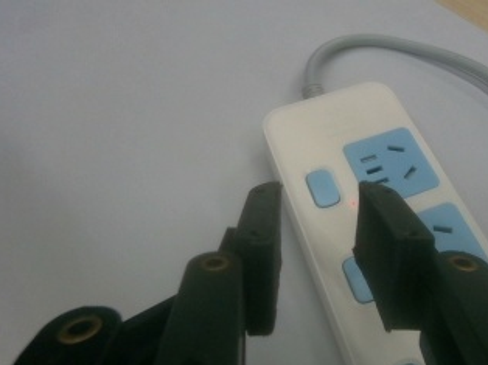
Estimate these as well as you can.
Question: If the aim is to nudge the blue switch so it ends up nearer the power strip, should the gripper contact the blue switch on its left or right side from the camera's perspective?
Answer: left

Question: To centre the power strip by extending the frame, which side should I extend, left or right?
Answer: right

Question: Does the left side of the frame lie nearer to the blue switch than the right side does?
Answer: no

